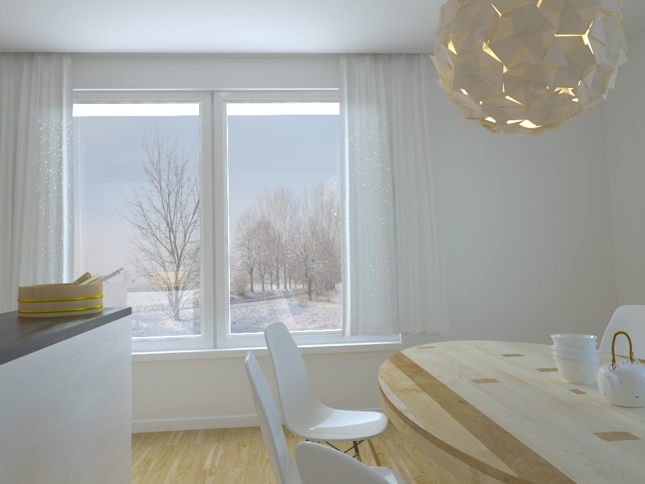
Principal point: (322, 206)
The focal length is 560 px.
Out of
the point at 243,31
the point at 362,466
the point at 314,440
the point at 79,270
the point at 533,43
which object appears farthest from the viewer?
the point at 79,270

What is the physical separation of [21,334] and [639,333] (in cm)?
274

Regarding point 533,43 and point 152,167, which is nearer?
point 533,43

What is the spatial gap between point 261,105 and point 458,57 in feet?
8.73

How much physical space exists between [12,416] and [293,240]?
2.70 metres

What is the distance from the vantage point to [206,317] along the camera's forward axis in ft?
13.4

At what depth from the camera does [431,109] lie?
4301mm

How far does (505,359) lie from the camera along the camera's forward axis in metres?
2.39

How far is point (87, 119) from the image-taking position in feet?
13.7

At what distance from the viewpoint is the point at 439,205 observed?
418cm

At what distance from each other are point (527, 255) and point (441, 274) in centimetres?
72

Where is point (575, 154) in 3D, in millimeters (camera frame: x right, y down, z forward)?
(1980, -408, 4364)

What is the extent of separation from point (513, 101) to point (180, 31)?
261 cm

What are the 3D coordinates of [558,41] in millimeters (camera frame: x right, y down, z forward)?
(708, -496, 1673)

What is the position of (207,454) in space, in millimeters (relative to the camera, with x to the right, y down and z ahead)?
(-705, 1519, 3417)

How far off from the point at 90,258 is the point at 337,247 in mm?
1817

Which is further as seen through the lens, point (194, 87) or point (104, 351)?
point (194, 87)

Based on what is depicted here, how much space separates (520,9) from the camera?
1.67 meters

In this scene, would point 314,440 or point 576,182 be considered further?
point 576,182

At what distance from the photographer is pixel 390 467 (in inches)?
123

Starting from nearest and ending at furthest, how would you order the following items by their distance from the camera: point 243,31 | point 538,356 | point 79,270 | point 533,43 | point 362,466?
1. point 362,466
2. point 533,43
3. point 538,356
4. point 243,31
5. point 79,270

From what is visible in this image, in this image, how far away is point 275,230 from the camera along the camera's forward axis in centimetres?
421

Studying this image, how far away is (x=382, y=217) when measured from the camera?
4.08 m
